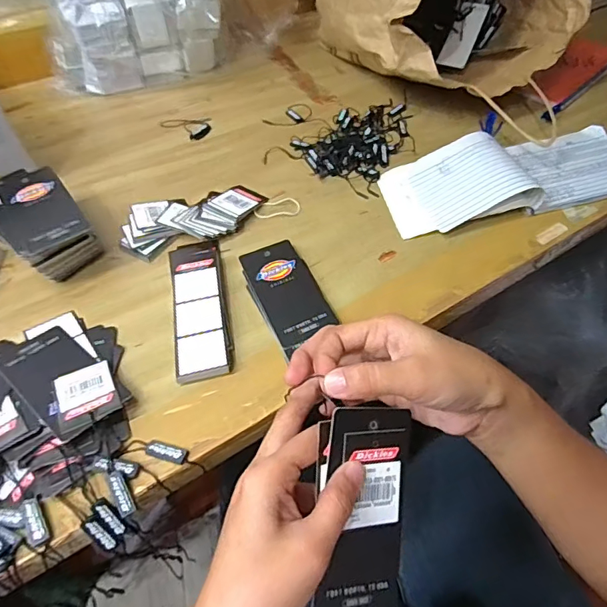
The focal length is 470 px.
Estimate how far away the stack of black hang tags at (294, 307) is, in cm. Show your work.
Endpoints: (259, 249), (310, 338)
True size ~ 8.7 cm
Apparent size = sqrt((310 - 259)**2 + (338 - 249)**2) = 103 px
Distance from the camera = focal length * true size / apparent size = 470 * 8.7 / 103 = 39.7 cm
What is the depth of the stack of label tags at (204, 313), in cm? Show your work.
Endpoints: (197, 243), (205, 379)
True size ~ 11.4 cm
Apparent size = sqrt((205 - 197)**2 + (379 - 243)**2) = 136 px
Distance from the camera = focal length * true size / apparent size = 470 * 11.4 / 136 = 39.4 cm
